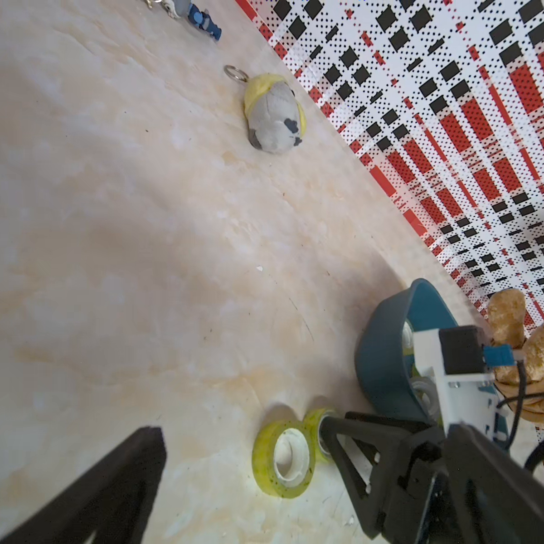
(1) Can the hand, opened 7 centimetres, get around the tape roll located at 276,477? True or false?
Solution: true
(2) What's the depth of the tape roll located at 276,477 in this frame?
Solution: 21.1 centimetres
